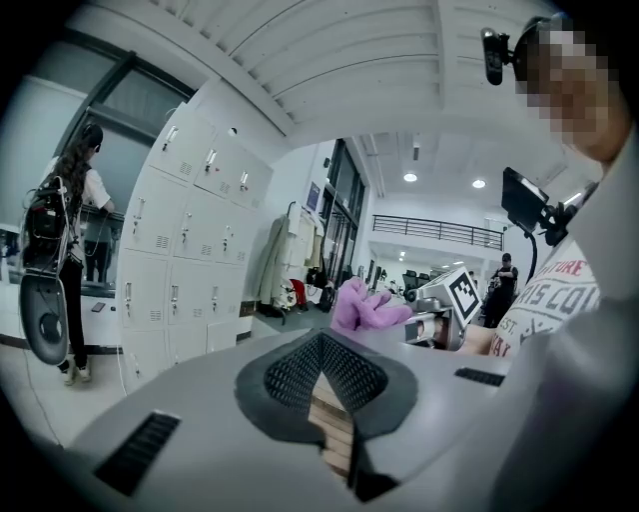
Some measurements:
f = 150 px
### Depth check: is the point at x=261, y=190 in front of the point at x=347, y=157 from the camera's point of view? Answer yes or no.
Yes.

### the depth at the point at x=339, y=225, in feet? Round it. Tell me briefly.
Estimated at 15 feet.

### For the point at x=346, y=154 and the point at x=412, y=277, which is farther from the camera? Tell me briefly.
Farther: the point at x=346, y=154

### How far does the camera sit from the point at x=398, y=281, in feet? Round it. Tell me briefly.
That's 23 feet.

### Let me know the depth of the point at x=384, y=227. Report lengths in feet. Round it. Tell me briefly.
I'd say 21 feet.

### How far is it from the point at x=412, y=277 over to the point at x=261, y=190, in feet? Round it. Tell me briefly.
My estimate is 13 feet.

